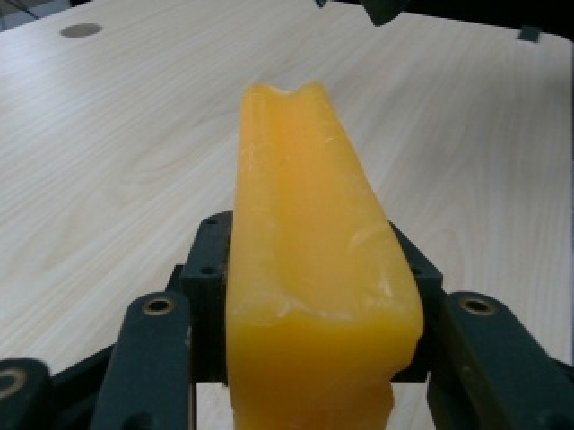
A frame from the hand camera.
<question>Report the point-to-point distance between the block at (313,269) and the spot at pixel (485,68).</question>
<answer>44.3 cm</answer>
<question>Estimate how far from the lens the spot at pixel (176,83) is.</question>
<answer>37.6 cm</answer>
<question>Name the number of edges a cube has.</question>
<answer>A cube has 12 edges.</answer>
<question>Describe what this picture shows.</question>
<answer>A dark gripper holds a yellow-orange block with a groove along its top, above a pale wood-grain table.</answer>
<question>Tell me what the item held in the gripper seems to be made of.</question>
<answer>It looks like a waxy, slightly translucent material, such as wax or soap.</answer>
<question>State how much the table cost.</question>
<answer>Can't tell from the photo.</answer>
